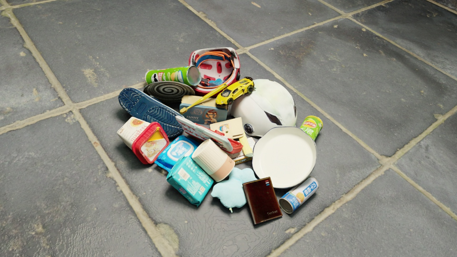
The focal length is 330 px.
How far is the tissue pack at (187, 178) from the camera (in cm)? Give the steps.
Edges: (173, 165), (205, 195)
Actual size across the line of sight ≈ 12.7 cm
Size in pixels = sqrt((205 - 173)^2 + (195 - 165)^2) = 44 px
Depth = focal length * actual size / size in pixels = 330 * 12.7 / 44 = 95.2 cm
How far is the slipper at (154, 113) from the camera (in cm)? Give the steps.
Edges: (120, 92), (183, 131)
Actual size across the line of sight ≈ 25.4 cm
Size in pixels = sqrt((183 - 120)^2 + (131 - 92)^2) = 74 px
Depth = focal length * actual size / size in pixels = 330 * 25.4 / 74 = 113.3 cm
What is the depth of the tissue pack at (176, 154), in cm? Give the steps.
Edges: (190, 138), (162, 168)
Actual size across the line of sight ≈ 13.0 cm
Size in pixels = sqrt((190 - 162)^2 + (168 - 138)^2) = 41 px
Depth = focal length * actual size / size in pixels = 330 * 13.0 / 41 = 104.6 cm
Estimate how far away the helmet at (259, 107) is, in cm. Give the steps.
Edges: (231, 109), (296, 109)
Actual size across the line of sight ≈ 23.8 cm
Size in pixels = 296 - 231 = 65 px
Depth = focal length * actual size / size in pixels = 330 * 23.8 / 65 = 120.8 cm
